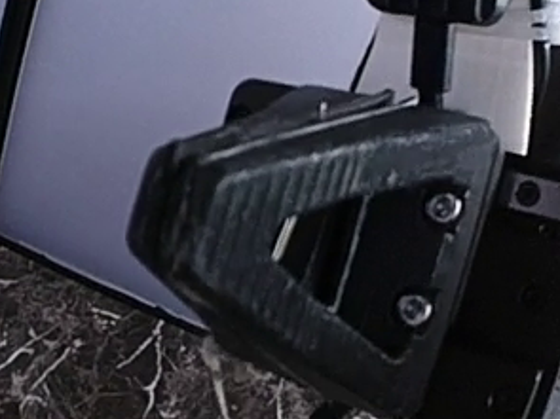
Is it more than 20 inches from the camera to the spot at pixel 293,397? Yes.
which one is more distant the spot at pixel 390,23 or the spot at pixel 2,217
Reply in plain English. The spot at pixel 2,217 is the more distant one.
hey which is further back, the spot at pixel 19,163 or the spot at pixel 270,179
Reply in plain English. The spot at pixel 19,163 is further away.
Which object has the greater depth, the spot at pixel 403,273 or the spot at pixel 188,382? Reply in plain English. The more distant is the spot at pixel 188,382.
